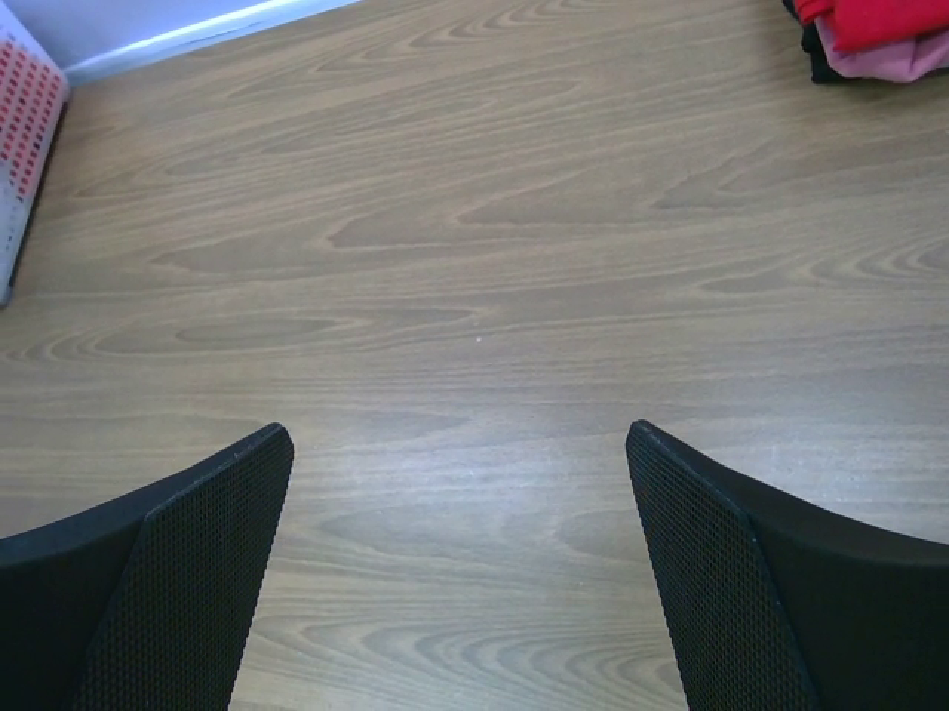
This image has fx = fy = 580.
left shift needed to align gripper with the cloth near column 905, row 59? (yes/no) no
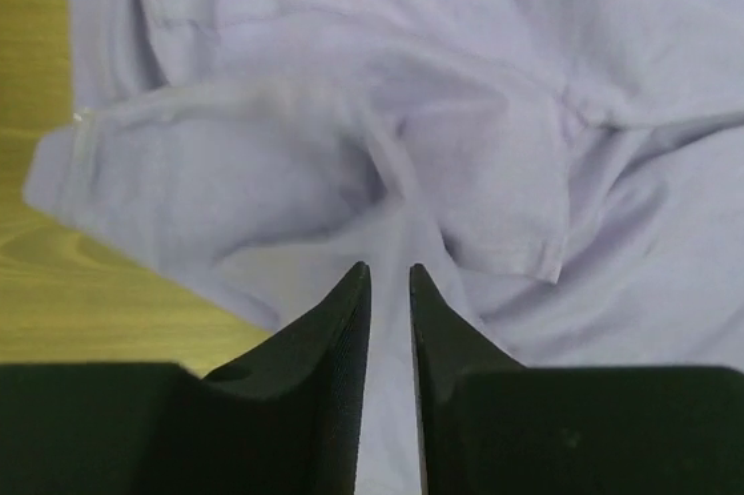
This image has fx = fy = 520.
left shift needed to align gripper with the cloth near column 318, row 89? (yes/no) yes
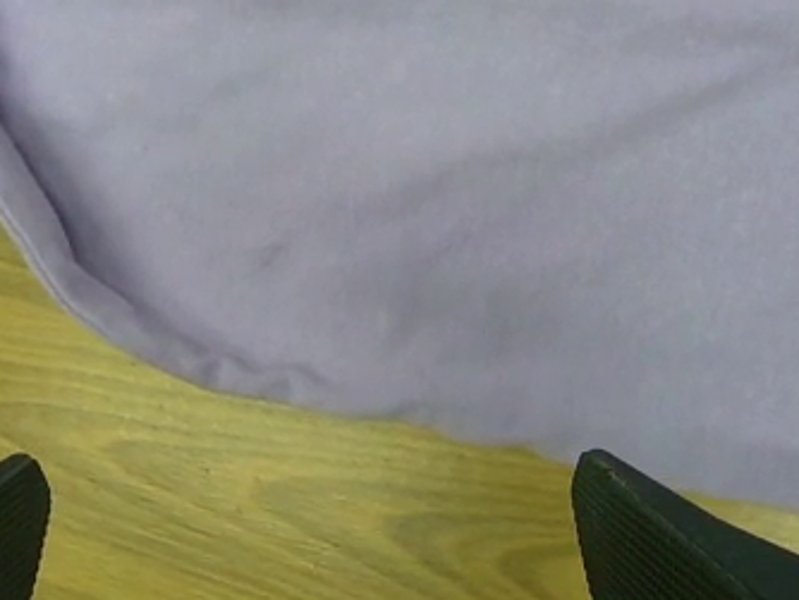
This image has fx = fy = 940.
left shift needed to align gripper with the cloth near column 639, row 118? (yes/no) no
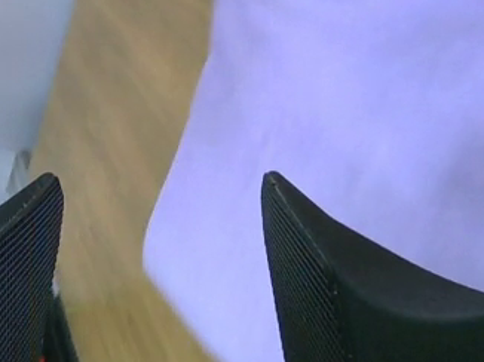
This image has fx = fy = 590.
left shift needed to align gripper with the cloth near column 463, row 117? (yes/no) no
